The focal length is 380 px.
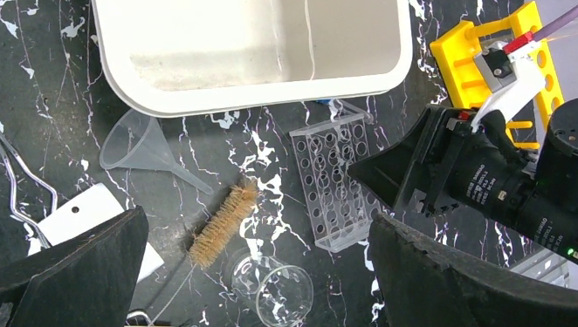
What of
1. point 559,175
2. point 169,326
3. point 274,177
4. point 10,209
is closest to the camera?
point 559,175

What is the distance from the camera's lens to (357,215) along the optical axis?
45.1 cm

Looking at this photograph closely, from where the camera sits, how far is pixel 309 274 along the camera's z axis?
1.392ft

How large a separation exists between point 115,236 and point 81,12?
26.2 centimetres

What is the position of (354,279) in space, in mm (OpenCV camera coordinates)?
(79, 140, 457)

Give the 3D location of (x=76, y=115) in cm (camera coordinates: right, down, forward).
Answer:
(-17.5, -4.0, 29.9)

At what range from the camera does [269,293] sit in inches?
15.62

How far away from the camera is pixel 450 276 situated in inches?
3.52

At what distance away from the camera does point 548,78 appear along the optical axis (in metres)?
0.491

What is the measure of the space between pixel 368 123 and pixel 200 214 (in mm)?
228

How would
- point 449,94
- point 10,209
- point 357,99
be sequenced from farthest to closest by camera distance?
point 449,94
point 357,99
point 10,209

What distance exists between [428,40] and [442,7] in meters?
0.054

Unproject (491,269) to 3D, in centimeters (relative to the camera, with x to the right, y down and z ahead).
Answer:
(4.9, 2.6, 9.4)

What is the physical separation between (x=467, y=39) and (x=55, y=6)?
487 millimetres

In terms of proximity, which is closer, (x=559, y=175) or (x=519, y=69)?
(x=559, y=175)

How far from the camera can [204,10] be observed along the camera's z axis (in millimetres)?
351

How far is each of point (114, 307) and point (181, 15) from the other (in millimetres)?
292

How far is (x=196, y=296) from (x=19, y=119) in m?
0.217

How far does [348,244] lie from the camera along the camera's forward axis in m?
0.442

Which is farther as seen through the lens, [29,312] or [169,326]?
[169,326]

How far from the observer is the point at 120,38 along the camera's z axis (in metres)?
0.185

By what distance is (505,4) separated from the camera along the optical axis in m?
0.589

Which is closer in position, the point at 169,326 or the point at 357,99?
the point at 169,326
